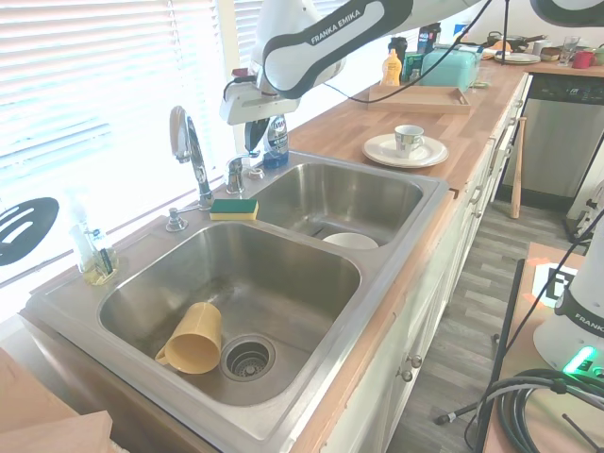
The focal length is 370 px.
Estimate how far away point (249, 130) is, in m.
0.836
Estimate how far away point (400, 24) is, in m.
0.525
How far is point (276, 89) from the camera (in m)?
0.626
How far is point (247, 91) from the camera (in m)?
0.729
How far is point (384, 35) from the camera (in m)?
0.544
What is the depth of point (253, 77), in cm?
73.1
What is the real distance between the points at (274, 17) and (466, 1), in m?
0.311
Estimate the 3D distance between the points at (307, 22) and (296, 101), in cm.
21.0
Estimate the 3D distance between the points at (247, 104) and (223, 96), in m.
0.051
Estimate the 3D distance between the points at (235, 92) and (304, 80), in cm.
17.8
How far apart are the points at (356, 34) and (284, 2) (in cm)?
17.6
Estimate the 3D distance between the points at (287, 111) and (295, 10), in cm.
23.9
